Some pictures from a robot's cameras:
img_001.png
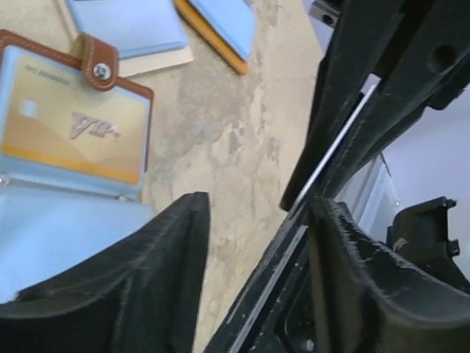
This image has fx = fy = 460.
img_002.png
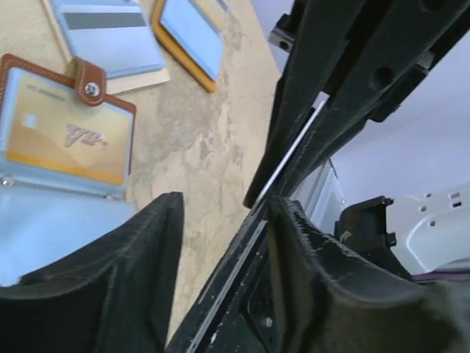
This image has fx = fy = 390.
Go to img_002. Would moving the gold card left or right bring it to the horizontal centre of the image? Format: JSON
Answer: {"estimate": "right"}
